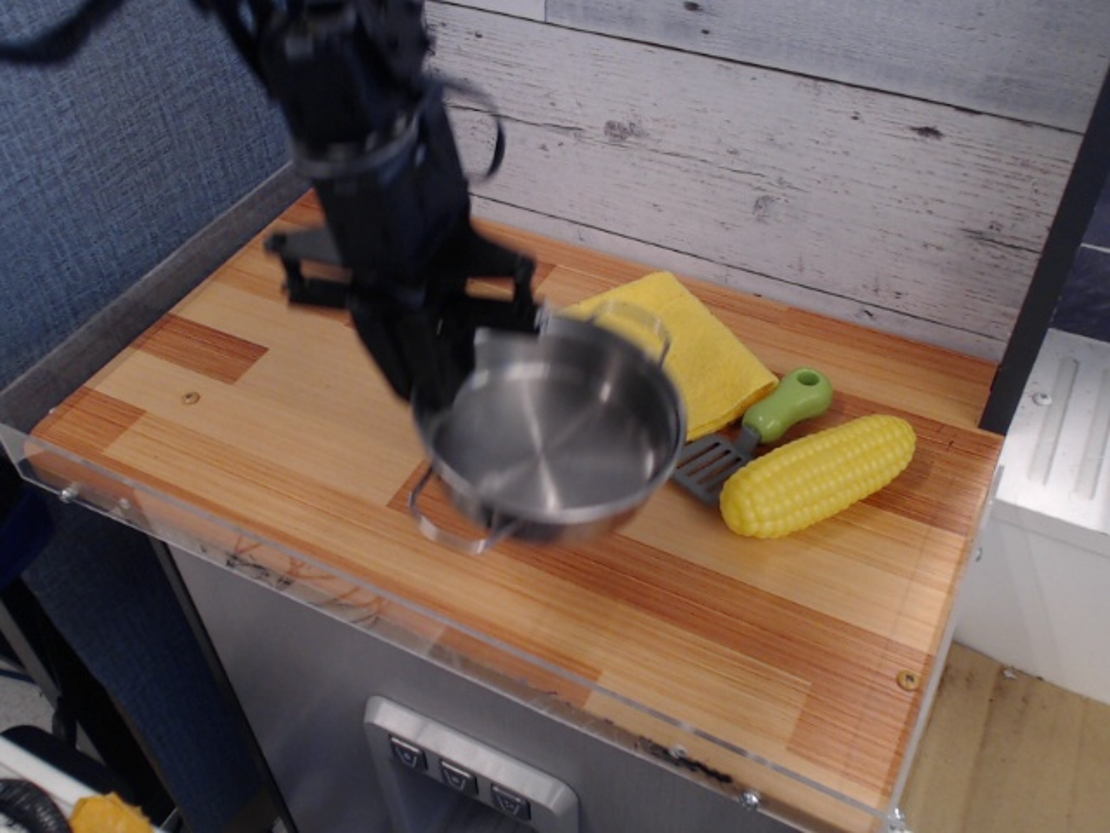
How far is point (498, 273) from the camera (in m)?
0.336
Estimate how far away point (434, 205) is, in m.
0.349
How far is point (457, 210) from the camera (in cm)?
36.3
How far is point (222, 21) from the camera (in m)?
0.292
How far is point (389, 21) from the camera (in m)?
0.298
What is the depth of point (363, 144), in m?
0.314
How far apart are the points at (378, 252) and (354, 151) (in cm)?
3.8
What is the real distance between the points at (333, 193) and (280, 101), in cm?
3.3
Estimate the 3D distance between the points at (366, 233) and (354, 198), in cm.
1.3
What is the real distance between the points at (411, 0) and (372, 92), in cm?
3.4
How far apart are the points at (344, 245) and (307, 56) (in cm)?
6.8
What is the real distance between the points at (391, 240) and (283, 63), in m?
0.063
